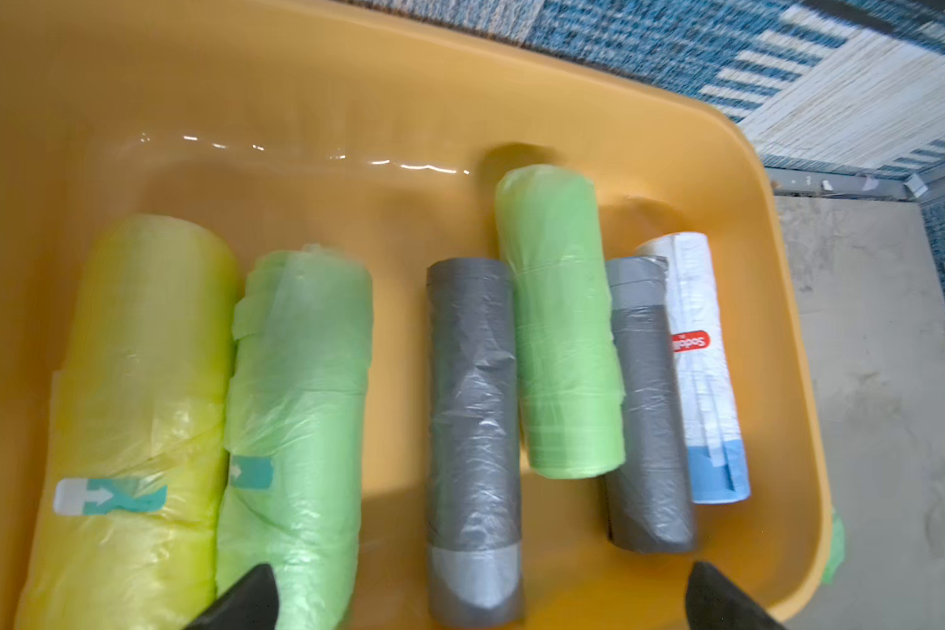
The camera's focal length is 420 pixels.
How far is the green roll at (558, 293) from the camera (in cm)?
18.5
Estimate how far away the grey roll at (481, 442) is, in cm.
17.2
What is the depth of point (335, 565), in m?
0.15
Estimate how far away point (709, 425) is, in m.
0.23
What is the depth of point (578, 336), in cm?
19.2
